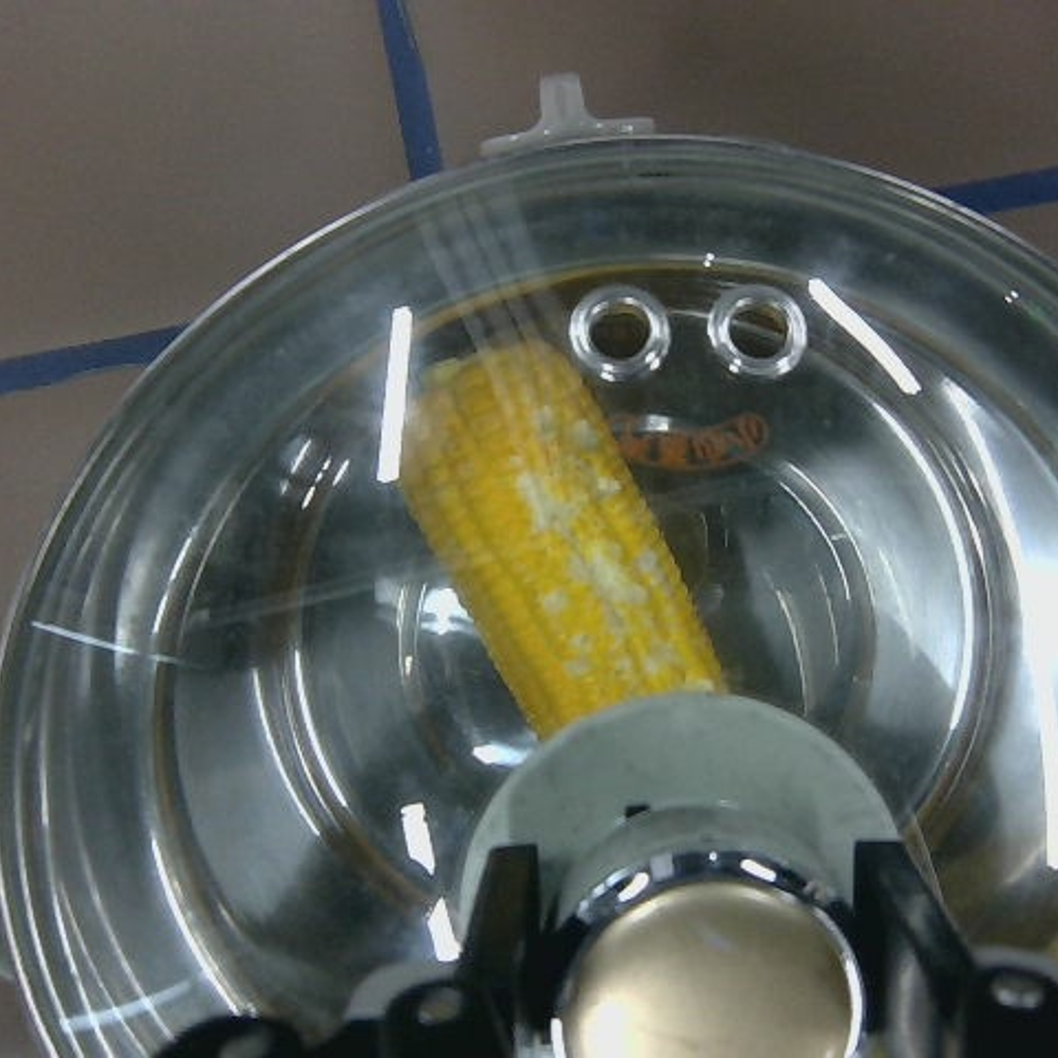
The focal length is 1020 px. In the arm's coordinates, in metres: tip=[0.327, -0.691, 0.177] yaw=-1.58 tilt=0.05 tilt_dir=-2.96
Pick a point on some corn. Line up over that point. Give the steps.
Corn: at (519, 490)
Going straight down, the gripper lands at: (697, 905)
Error right in the picture ≈ -0.033 m
Error up in the picture ≈ 0.058 m
Picture right, in the arm's axes = (cos(yaw), sin(yaw)) = (cos(-1.58), sin(-1.58)) = (-0.009, -1.000)
Picture up, in the arm's axes = (-sin(yaw), cos(yaw)) = (1.000, -0.009)
Move = error right · picture right + error up · picture up = -0.033 · (-0.009, -1.000) + 0.058 · (1.000, -0.009) = (0.058, 0.032) m
Goal = tip + move = (0.327, -0.691) + (0.058, 0.032) = (0.385, -0.659) m
Distance to move = √(0.058² + 0.032²) = 0.066 m
Lined up before the move (within 0.02 m)? 0.066 ≥ 0.02, so no
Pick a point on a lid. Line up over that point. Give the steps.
Lid: at (470, 373)
Going straight down, the gripper lands at: (697, 905)
Error right in the picture ≈ -0.043 m
Error up in the picture ≈ 0.084 m
Picture right, in the arm's axes = (cos(yaw), sin(yaw)) = (cos(-1.58), sin(-1.58)) = (-0.009, -1.000)
Picture up, in the arm's axes = (-sin(yaw), cos(yaw)) = (1.000, -0.009)
Move = error right · picture right + error up · picture up = -0.043 · (-0.009, -1.000) + 0.084 · (1.000, -0.009) = (0.084, 0.042) m
Goal = tip + move = (0.327, -0.691) + (0.084, 0.042) = (0.411, -0.649) m
Distance to move = √(0.084² + 0.042²) = 0.094 m
Lined up before the move (within 0.02 m)? 0.094 ≥ 0.02, so no
